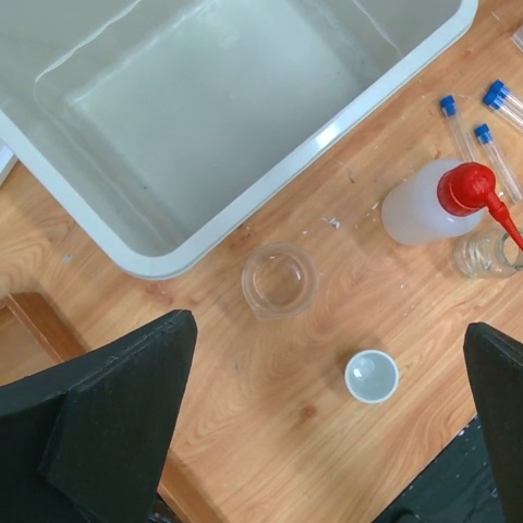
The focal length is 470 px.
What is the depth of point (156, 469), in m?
0.121
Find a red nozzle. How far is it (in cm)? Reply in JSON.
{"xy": [466, 195], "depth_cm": 30.0}
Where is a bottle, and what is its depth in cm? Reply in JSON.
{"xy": [435, 207], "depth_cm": 33.0}
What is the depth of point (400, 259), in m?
0.440
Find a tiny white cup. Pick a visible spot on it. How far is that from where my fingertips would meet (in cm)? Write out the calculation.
Where the fingertips would meet: pixel (327, 325), depth ≈ 14.9 cm
Tiny white cup: pixel (371, 373), depth ≈ 40.5 cm
Forward = object depth - fingertip depth = 40.5 - 14.9 = 25.6 cm
Right of the fingertips ≈ 3.6 cm
Down from the fingertips ≈ 7.3 cm
Distance = sqrt(forward^2 + right^2 + down^2) = sqrt(25.6^2 + 3.6^2 + 7.3^2) = 26.9 cm
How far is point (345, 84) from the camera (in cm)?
43.2
